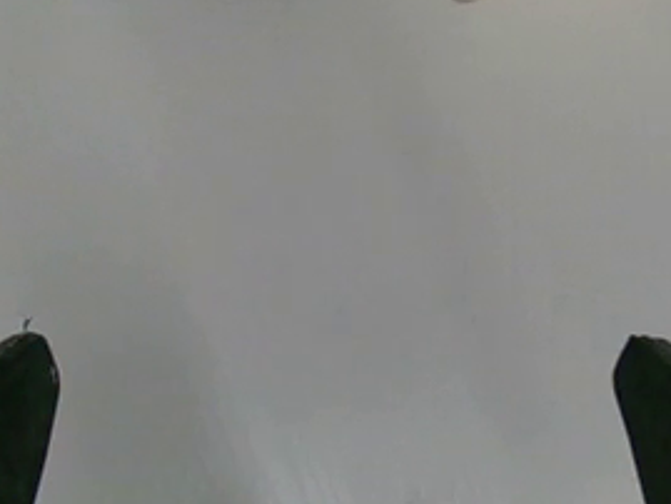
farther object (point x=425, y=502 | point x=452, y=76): point x=452, y=76
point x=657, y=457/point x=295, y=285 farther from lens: point x=295, y=285
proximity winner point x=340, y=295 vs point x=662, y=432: point x=662, y=432
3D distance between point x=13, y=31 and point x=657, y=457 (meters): 0.285
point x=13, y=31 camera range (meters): 0.346
